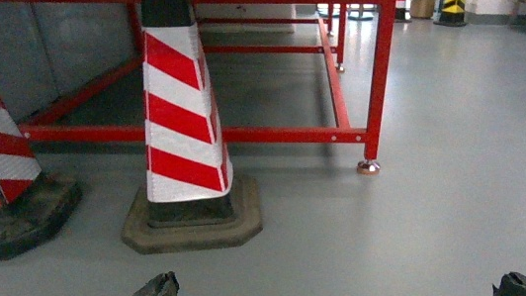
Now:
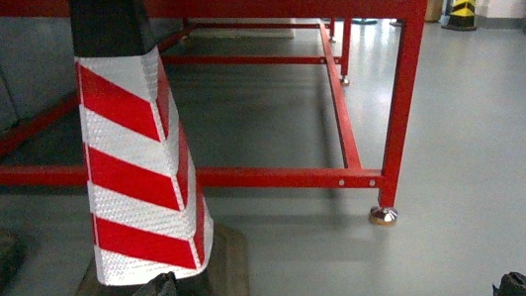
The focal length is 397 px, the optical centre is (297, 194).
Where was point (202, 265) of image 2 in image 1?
[226, 189]
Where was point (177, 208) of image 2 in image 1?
[210, 141]
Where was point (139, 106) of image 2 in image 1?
[186, 63]
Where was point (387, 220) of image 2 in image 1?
[371, 170]
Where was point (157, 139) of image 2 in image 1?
[197, 88]
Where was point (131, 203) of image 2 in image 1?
[177, 137]
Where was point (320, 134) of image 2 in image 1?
[318, 110]
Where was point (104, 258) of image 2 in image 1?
[154, 180]
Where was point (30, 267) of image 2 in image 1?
[87, 201]
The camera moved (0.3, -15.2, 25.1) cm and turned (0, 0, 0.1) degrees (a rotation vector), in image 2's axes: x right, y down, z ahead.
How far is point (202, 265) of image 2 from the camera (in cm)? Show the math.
In image 1: (226, 189)
Lens distortion: small
With the camera's turn undone = (226, 189) rotated by (0, 0, -0.1) degrees = (226, 189)
Disparity in y = 189 - 265 = -76 px
Pixels from centre = 189 - 194 = -5 px
Depth = (focal length · move down - pixels from centre · move ahead) / disparity = (397 · (-15.2) - (-5) · 25.1) / (-76) = (-6034.4 - (-125.5)) / (-76) = -5908.9 / (-76) = 77.7 cm
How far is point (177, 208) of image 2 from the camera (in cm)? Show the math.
In image 1: (210, 141)
Lens distortion: small
With the camera's turn undone = (210, 141) rotated by (0, 0, -0.1) degrees = (210, 141)
Disparity in y = 141 - 208 = -67 px
Pixels from centre = 141 - 194 = -53 px
Depth = (focal length · move down - pixels from centre · move ahead) / disparity = (397 · (-15.2) - (-53) · 25.1) / (-67) = (-6034.4 - (-1330.3)) / (-67) = -4704.1 / (-67) = 70.2 cm
